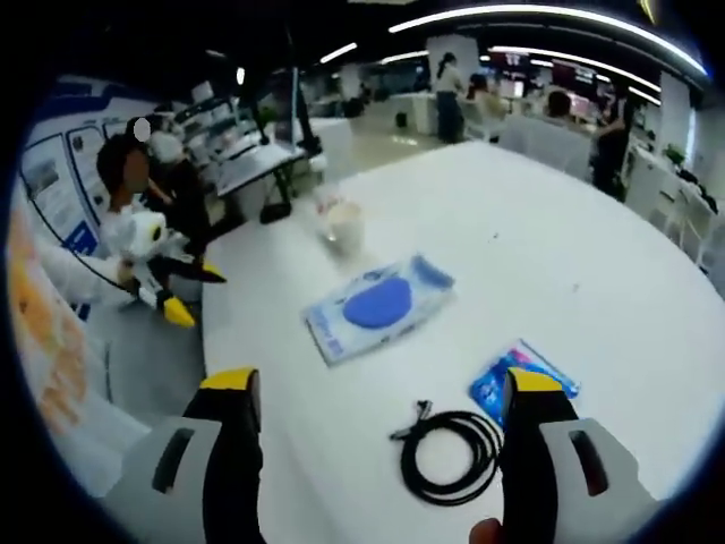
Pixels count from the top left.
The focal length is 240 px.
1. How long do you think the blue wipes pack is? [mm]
214
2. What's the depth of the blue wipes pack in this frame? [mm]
355
